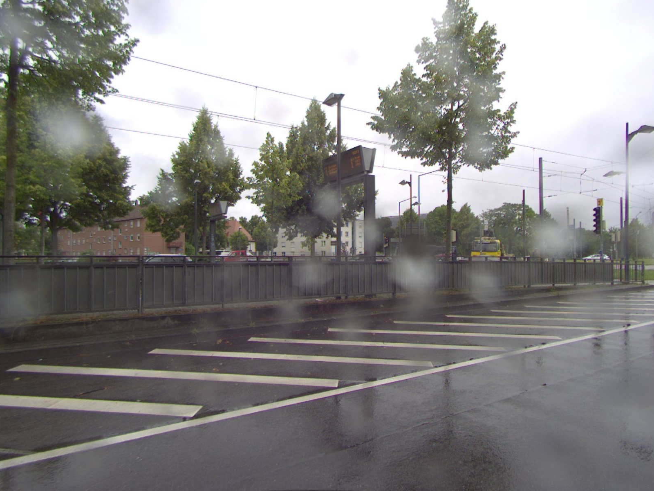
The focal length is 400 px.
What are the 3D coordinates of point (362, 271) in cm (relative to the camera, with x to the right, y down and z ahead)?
(82, 59, 932)

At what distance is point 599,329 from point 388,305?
13.4 ft

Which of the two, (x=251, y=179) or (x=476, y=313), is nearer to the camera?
(x=476, y=313)

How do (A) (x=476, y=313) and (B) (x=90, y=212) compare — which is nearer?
(A) (x=476, y=313)

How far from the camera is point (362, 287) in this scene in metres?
9.24

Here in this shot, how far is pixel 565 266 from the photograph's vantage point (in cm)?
1432

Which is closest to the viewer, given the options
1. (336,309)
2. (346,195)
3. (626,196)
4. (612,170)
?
(336,309)

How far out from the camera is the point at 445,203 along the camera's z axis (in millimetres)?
11585

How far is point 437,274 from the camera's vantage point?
421 inches

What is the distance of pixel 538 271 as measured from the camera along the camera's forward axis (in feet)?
44.1

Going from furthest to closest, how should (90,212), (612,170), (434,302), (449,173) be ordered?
(90,212) → (612,170) → (449,173) → (434,302)

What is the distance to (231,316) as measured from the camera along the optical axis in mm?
7340

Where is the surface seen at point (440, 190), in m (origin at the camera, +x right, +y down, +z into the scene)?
(3.28, -1.55, 11.78)

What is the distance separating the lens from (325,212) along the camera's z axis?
116 feet

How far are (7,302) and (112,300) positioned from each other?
134cm

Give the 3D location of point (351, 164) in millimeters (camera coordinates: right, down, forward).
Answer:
(585, -1902, 9904)

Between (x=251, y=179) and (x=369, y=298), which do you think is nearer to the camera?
(x=369, y=298)

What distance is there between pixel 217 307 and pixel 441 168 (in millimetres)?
7629

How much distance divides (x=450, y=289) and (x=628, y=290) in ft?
26.6

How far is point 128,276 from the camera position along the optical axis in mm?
6503

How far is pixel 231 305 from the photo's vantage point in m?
7.51

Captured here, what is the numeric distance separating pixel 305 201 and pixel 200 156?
10.0 m

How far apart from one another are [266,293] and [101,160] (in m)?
21.5
